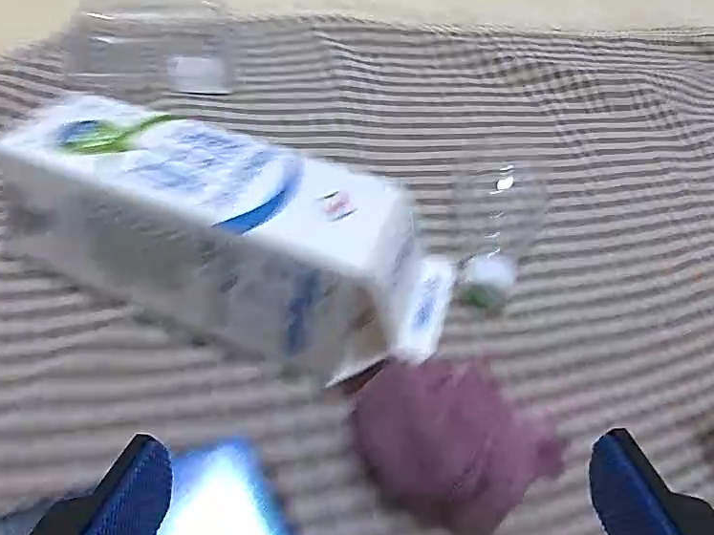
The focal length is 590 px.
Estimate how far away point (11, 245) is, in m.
0.263
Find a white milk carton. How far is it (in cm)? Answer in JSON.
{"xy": [287, 255], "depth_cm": 21.9}
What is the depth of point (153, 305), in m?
0.262
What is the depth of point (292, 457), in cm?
24.3
